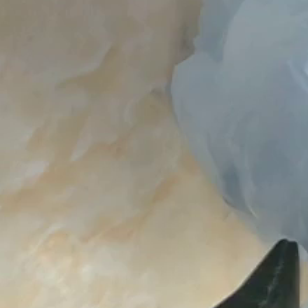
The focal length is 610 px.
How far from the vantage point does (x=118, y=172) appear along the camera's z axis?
25.0cm

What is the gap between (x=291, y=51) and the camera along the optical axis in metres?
0.154

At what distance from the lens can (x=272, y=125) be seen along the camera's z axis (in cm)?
15.8

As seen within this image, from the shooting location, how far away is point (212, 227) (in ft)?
0.931

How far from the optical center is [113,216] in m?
0.253

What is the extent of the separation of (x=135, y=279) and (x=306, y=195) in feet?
0.423

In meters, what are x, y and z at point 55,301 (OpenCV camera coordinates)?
(-0.035, 0.055, 0.244)

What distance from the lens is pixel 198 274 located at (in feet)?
0.931

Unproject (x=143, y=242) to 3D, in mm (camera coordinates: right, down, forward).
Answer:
(-3, 37, 263)

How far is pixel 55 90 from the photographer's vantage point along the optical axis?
23.0 centimetres

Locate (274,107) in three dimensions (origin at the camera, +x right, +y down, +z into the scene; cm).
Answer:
(3.1, -1.2, 15.7)

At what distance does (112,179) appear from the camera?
24.9 centimetres

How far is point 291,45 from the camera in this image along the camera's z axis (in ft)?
0.508

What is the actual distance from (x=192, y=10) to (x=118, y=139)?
61mm
